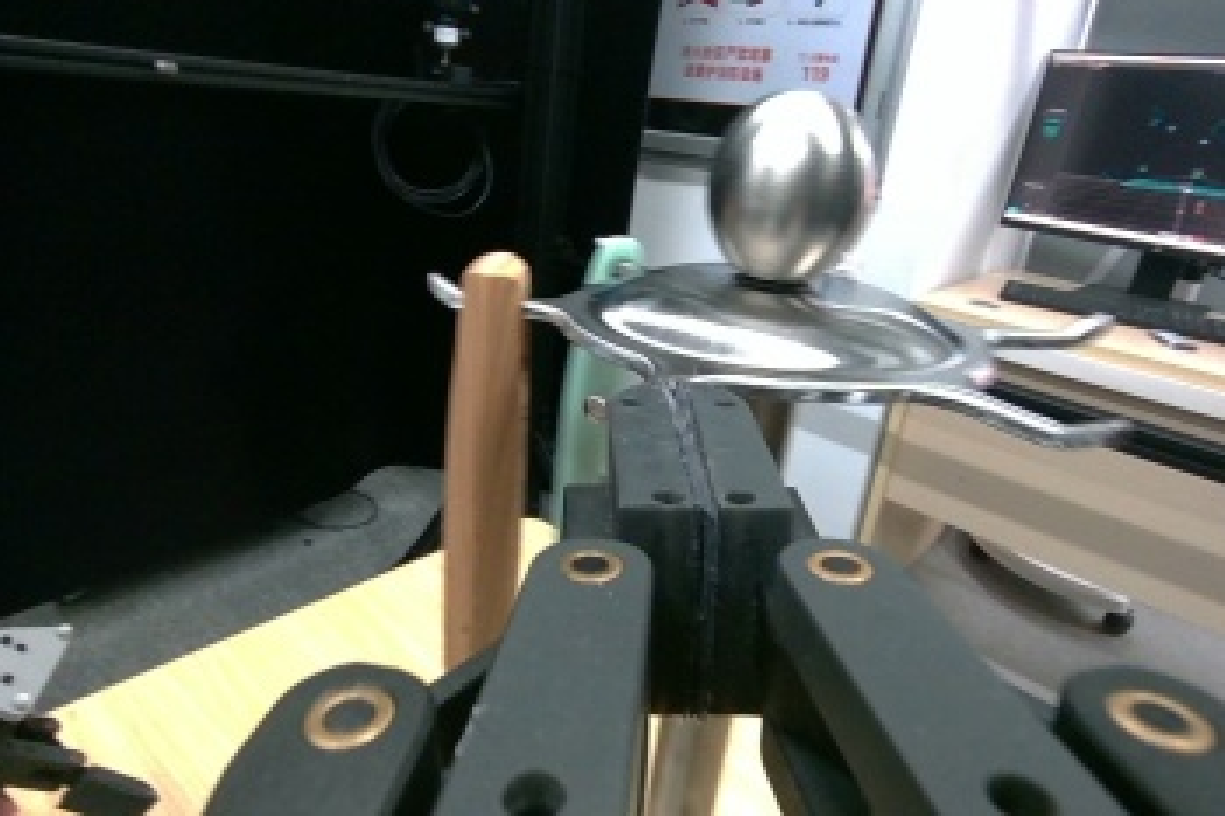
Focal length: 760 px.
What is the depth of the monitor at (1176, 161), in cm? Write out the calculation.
True size ≈ 41.2 cm
Opposite edges: (1176, 57), (1176, 274)
Apparent size = 274 - 57 = 217 px
Distance = focal length · true size / apparent size = 760 · 41.2 / 217 = 144.3 cm
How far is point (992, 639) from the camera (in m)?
1.63
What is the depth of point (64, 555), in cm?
133.9
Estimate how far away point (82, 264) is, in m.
1.20
